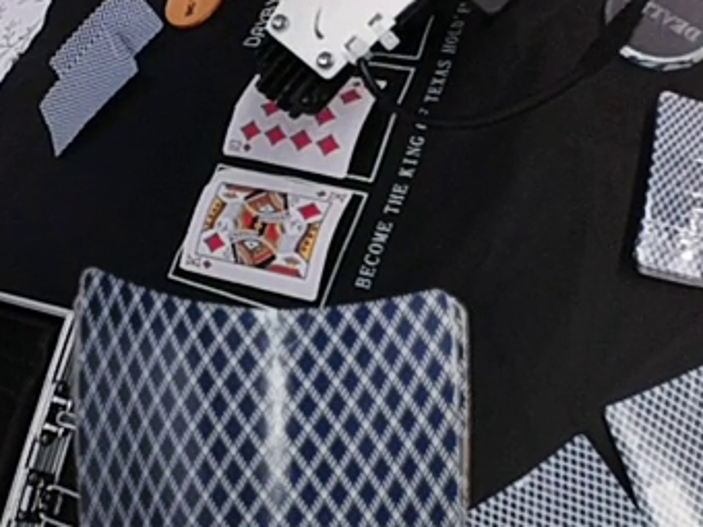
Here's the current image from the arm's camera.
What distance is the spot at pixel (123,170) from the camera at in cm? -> 42.0
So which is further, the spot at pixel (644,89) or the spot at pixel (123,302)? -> spot at pixel (644,89)
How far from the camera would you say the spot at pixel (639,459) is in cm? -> 25.6
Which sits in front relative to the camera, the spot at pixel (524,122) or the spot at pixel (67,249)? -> spot at pixel (524,122)
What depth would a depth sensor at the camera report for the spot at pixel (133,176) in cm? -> 41.4
